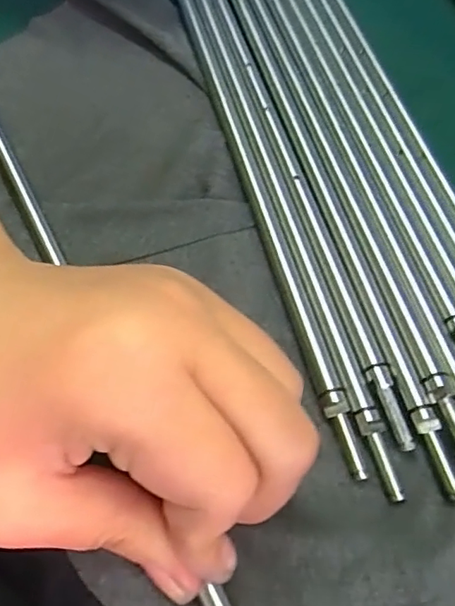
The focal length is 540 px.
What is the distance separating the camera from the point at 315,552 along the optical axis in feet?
0.468

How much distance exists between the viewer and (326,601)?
13.7 cm

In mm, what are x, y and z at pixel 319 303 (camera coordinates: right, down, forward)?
(31, 0, 183)

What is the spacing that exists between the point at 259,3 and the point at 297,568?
0.802ft

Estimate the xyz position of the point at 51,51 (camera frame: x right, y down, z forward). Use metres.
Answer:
(-0.083, -0.118, 0.257)

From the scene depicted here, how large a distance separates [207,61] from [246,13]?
3.8cm

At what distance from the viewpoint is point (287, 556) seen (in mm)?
144

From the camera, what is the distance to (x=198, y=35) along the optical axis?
0.817 ft

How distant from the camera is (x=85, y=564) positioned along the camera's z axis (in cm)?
15.0

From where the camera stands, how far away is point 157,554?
0.133m

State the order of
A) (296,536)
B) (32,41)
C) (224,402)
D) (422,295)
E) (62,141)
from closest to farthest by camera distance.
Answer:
(224,402)
(296,536)
(422,295)
(62,141)
(32,41)

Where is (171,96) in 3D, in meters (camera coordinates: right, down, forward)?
(-0.025, -0.093, 0.245)

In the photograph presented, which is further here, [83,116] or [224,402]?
[83,116]

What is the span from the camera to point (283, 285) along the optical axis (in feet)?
0.616

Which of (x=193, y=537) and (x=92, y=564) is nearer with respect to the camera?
(x=193, y=537)

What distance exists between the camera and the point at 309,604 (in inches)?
5.41

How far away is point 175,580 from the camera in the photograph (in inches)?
5.27

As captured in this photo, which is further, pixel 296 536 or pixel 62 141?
pixel 62 141

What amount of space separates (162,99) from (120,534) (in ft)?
0.611

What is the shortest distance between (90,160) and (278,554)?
16.5 centimetres

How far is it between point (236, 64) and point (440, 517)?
198 millimetres

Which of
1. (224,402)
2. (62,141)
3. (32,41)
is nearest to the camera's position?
(224,402)

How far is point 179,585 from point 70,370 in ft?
0.216
